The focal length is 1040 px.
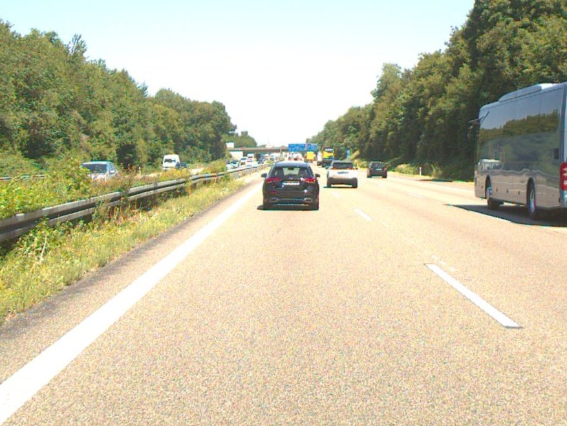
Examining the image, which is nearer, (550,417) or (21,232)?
(550,417)

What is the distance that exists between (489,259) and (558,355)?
27.3 ft

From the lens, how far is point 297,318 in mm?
10254

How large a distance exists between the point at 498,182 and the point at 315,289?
860 inches

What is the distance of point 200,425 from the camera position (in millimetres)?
6188

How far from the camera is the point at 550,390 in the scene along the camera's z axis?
23.4ft

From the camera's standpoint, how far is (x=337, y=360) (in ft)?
26.7

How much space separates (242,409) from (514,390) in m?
1.93

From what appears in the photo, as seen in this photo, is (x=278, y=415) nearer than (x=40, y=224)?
Yes

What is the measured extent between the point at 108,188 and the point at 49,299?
12972mm

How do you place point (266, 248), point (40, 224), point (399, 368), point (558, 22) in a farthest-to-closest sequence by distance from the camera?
point (558, 22) → point (266, 248) → point (40, 224) → point (399, 368)

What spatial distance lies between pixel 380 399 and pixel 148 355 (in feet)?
7.85

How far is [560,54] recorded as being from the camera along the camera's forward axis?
6495 centimetres

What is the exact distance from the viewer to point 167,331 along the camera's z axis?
377 inches

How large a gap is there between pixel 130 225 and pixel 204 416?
16.1 m

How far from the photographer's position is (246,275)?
1405 centimetres

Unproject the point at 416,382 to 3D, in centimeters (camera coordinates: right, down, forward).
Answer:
(92, 112, 727)

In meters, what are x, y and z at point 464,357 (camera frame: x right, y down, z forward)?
(1.45, 1.09, 8.36)

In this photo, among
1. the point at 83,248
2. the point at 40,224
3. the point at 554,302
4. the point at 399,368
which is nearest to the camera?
the point at 399,368

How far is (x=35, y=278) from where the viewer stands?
41.2 ft

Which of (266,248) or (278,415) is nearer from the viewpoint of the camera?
(278,415)

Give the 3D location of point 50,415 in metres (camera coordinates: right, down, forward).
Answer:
(-1.40, 1.16, 6.40)

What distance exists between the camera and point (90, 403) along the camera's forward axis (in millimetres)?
6715
